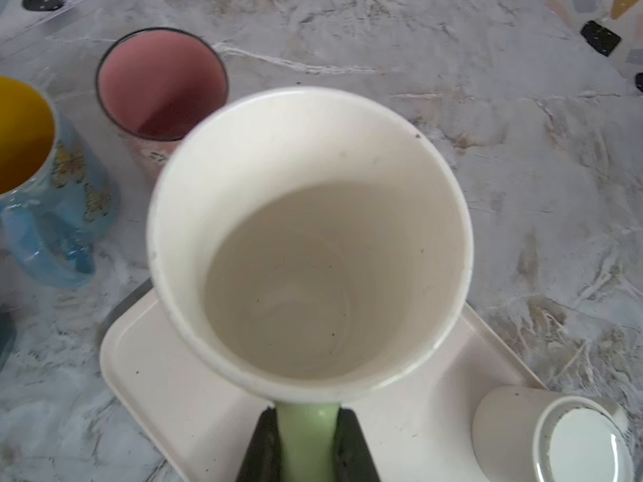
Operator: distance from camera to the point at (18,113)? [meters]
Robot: Somewhere near 0.241 m.
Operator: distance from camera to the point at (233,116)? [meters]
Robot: Somewhere near 0.102 m.
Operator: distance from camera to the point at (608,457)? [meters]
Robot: Somewhere near 0.270 m.
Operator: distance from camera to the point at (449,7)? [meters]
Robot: Somewhere near 0.471 m.
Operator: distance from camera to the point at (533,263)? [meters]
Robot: Somewhere near 0.398 m.
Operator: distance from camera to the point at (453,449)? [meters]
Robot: Somewhere near 0.330 m.
